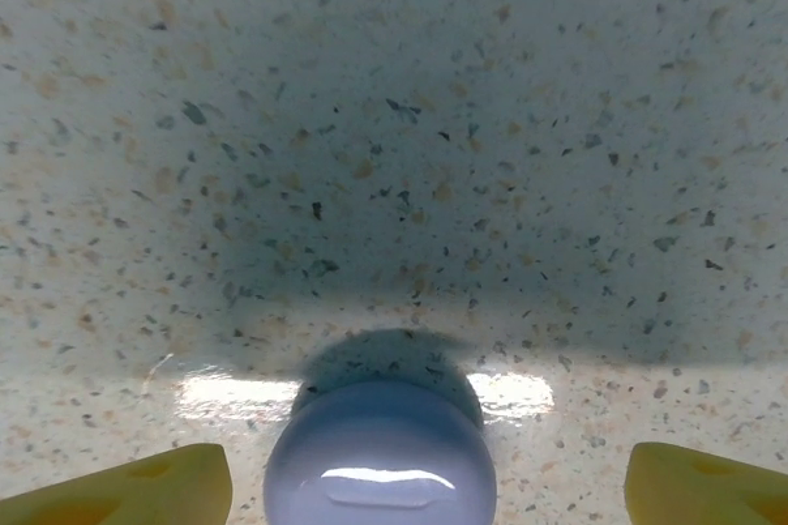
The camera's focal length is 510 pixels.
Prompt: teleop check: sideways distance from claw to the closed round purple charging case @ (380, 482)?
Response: It's 9 mm left.

